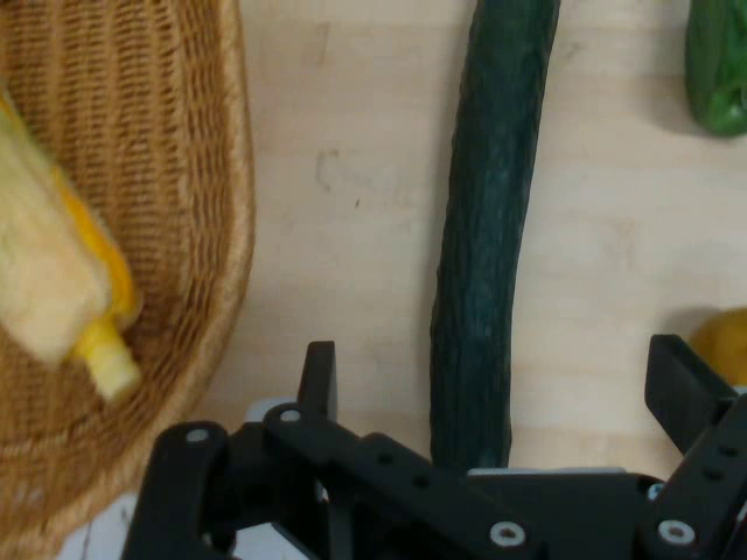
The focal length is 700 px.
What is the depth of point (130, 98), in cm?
35.3
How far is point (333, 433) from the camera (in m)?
0.127
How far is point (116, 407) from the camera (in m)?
0.323
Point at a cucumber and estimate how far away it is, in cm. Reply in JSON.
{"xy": [511, 34], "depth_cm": 30.8}
